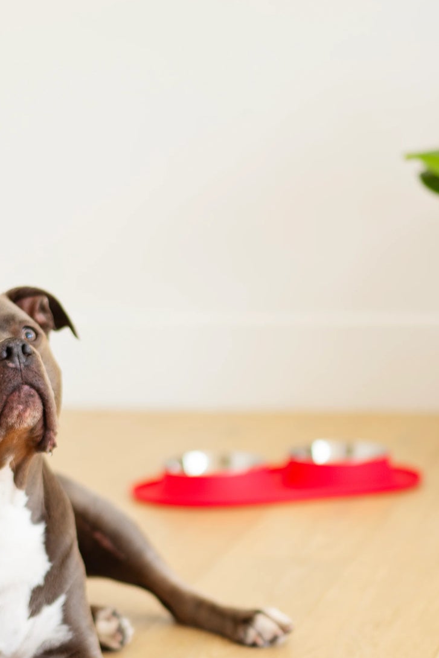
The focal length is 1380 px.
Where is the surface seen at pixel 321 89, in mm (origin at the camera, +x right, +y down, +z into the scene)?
(334, -786, 4641)

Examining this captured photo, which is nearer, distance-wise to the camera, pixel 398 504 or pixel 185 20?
pixel 398 504

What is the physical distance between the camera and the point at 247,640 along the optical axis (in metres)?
2.39

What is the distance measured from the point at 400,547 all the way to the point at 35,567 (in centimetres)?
120

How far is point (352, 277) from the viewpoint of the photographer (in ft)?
15.3

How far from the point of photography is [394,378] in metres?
4.68

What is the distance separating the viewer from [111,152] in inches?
191

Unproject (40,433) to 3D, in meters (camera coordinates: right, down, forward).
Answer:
(-0.25, 0.14, 1.91)

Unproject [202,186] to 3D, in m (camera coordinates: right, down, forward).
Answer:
(-0.06, -0.48, 4.77)

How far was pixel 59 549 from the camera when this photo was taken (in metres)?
2.06

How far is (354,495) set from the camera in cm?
352

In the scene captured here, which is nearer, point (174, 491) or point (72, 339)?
point (174, 491)

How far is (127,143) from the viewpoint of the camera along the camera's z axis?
4.83 meters

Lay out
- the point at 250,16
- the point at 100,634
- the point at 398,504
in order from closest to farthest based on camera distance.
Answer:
the point at 100,634 < the point at 398,504 < the point at 250,16

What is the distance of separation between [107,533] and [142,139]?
8.34 ft

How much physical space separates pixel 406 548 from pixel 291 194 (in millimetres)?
1938

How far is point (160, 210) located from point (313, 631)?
2563mm

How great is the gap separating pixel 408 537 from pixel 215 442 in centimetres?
124

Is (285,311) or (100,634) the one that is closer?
(100,634)

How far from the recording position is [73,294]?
16.1 feet

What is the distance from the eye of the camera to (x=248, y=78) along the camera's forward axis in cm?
470

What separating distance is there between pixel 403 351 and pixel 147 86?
49.5 inches

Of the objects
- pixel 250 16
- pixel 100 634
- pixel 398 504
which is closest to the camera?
pixel 100 634
